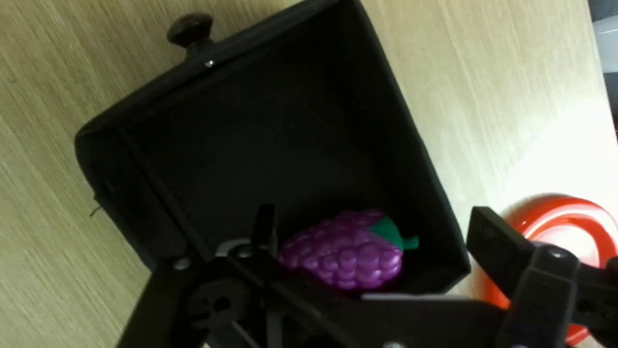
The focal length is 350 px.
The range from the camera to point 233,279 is 10.9 centimetres.
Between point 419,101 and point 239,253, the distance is 17.8 centimetres.
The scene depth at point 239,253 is 11.4 centimetres.
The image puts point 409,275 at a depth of 21.0 centimetres.
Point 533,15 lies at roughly 25.0 centimetres from the camera.
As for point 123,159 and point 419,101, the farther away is point 419,101.
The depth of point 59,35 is 18.6 centimetres.
